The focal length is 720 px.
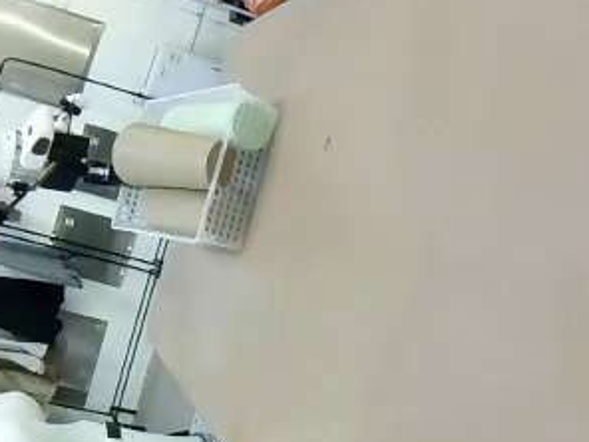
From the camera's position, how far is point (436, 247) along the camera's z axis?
527 mm

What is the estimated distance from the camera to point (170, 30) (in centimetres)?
444.9

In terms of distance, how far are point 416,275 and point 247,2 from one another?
332.9cm

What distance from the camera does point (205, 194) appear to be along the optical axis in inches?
36.73

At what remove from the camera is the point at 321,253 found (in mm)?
703

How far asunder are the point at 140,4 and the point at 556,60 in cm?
426.4

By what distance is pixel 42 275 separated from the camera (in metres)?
4.231

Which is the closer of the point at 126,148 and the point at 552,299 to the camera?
the point at 552,299

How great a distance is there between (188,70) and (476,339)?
4.030 meters

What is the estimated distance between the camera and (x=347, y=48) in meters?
0.797

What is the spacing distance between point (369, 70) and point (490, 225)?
29.6 cm

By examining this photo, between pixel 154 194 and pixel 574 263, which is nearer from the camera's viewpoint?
pixel 574 263

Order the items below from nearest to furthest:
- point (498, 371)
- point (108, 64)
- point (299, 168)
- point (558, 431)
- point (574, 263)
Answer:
point (558, 431), point (574, 263), point (498, 371), point (299, 168), point (108, 64)

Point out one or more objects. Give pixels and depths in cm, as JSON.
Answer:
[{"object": "basket", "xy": [221, 202], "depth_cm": 91.7}]

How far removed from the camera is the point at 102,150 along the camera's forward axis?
106.3 centimetres

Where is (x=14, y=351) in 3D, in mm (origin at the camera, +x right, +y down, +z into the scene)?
(-1642, 739, 3985)

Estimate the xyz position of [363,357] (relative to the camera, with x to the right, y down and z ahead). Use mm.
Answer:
(56, 109, 577)

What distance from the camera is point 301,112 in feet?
2.843
